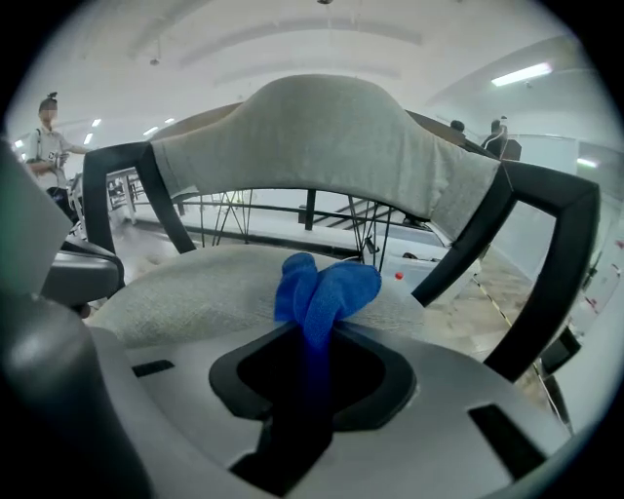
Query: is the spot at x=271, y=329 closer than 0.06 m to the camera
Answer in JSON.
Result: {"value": false}
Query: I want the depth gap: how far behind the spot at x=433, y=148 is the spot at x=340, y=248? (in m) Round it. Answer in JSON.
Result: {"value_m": 0.87}
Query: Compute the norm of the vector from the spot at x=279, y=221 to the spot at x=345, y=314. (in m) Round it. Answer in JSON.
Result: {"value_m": 1.23}
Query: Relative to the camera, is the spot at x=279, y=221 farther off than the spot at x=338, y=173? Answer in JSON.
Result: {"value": true}
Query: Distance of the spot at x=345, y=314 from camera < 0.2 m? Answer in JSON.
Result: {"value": true}
